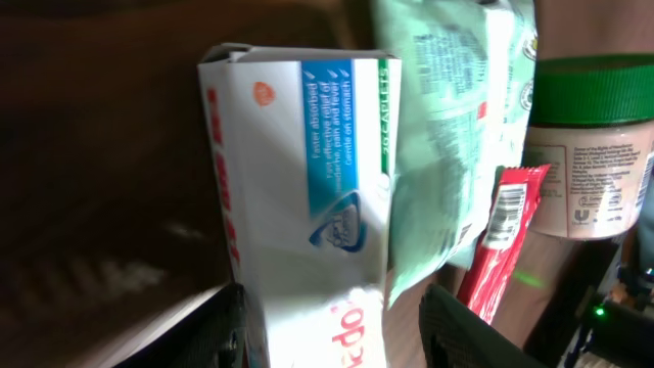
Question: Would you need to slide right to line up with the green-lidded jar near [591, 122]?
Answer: Yes.

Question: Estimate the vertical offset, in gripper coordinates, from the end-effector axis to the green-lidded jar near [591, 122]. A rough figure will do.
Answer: Move the gripper 3 centimeters up.

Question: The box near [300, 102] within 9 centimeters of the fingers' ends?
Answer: Yes.

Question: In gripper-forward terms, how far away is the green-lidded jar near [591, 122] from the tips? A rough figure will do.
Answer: Still 7 centimeters.

